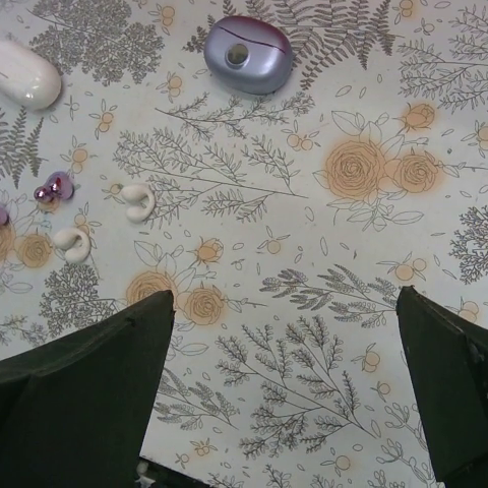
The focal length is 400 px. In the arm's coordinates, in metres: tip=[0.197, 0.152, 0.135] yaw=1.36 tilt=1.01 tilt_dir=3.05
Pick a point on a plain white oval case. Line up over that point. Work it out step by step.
Plain white oval case: at (25, 76)
Where the gripper would land: (320, 300)
Offset right in the picture ≈ -0.220 m
Offset up in the picture ≈ 0.167 m
Picture right, in the arm's axes = (cos(yaw), sin(yaw)) = (cos(1.36), sin(1.36)) = (0.209, 0.978)
Picture up, in the arm's axes = (-sin(yaw), cos(yaw)) = (-0.978, 0.209)
Move = offset right · picture right + offset up · picture up = -0.220 · (0.209, 0.978) + 0.167 · (-0.978, 0.209) = (-0.209, -0.180) m
Target = tip + move = (0.197, 0.152) + (-0.209, -0.180) = (-0.012, -0.028) m
Length of the move = √((-0.209)² + (-0.180)²) = 0.276 m
Lined up to begin with (within 0.02 m)? 0.276 ≥ 0.02, so no
